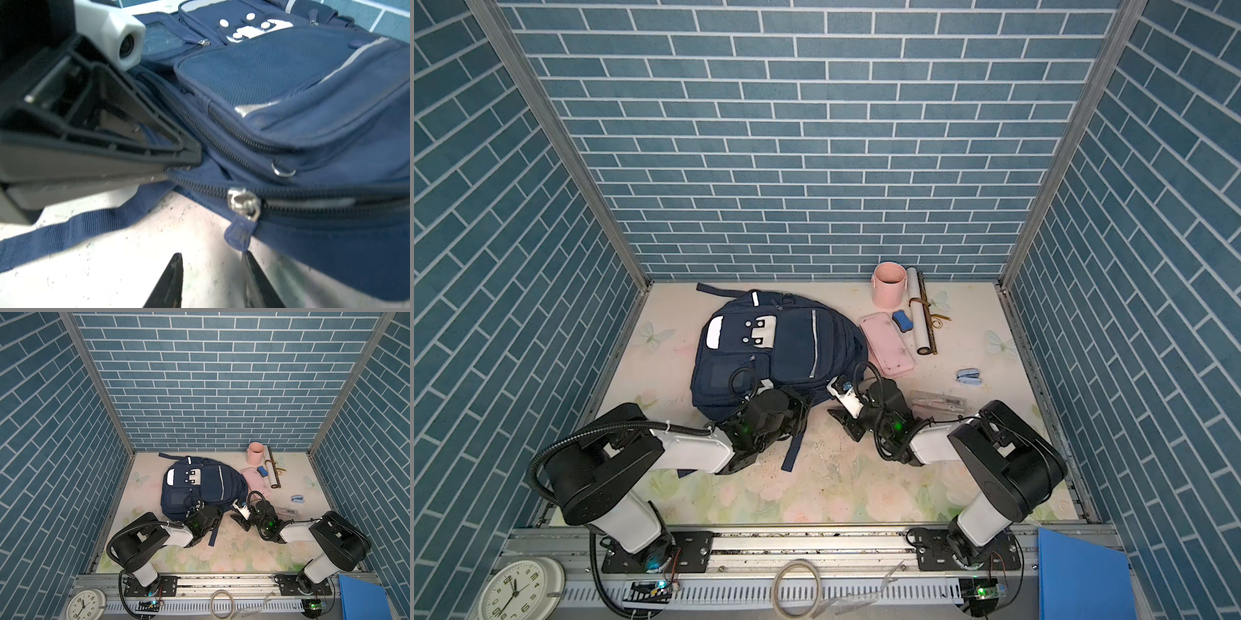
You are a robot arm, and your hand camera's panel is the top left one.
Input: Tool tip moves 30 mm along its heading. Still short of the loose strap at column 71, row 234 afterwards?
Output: Yep.
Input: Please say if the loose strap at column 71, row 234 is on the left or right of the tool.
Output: Left.
